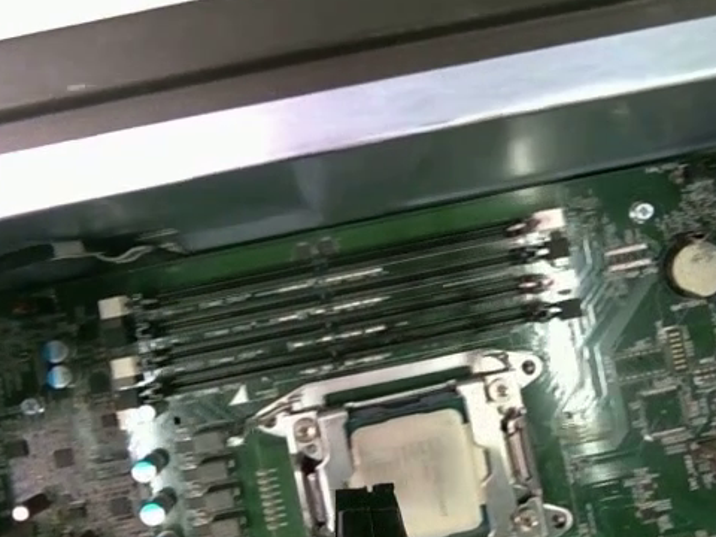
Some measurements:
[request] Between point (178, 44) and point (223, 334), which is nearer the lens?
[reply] Point (178, 44)
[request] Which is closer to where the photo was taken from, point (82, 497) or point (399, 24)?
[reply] Point (399, 24)
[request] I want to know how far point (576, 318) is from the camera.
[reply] About 8.5 inches
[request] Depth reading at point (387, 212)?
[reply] About 8.1 inches
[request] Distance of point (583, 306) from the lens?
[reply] About 8.5 inches
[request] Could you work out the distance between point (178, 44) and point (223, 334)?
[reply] About 6.1 inches
